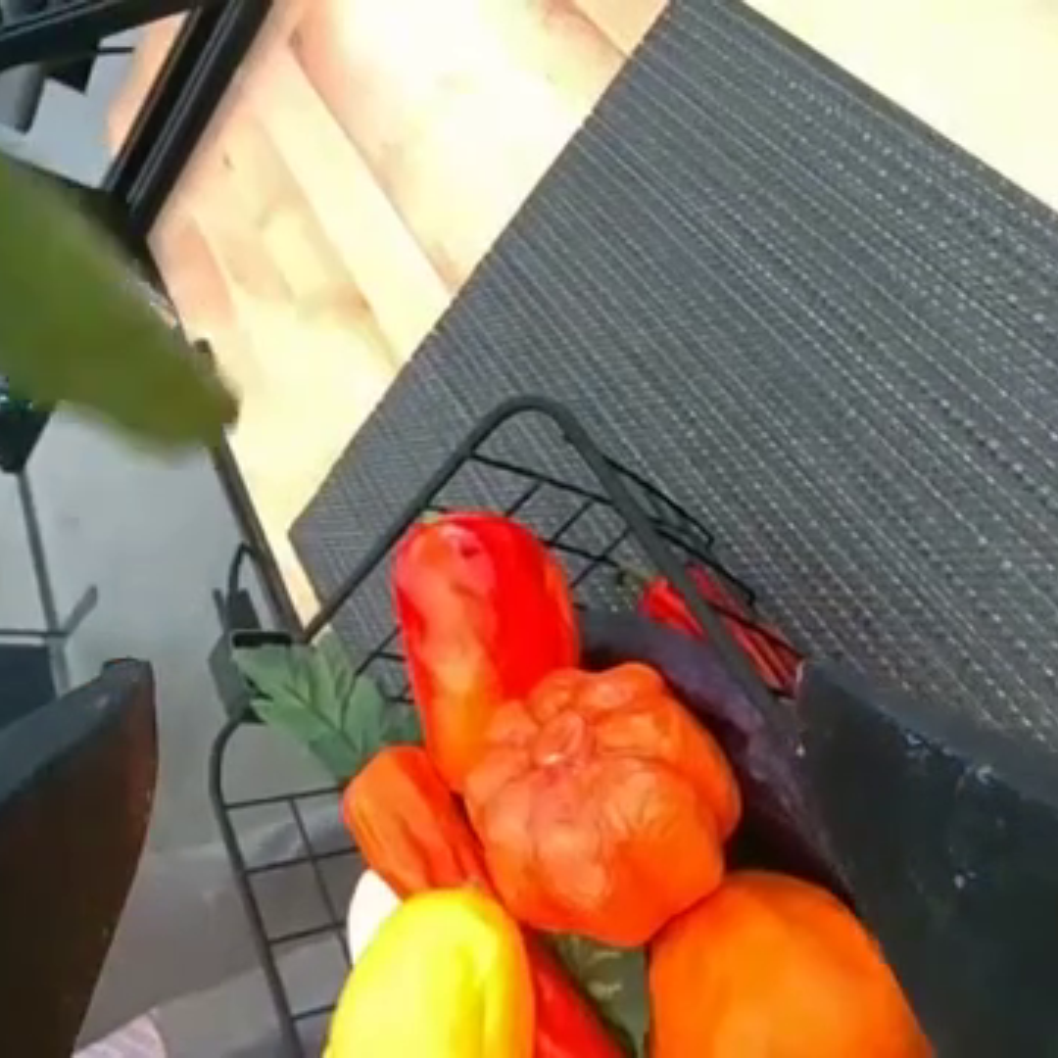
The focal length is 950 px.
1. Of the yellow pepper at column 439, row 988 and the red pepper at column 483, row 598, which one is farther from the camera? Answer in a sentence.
The red pepper, it's more distant.
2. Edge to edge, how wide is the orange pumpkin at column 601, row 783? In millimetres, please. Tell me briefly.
Maybe 71 mm.
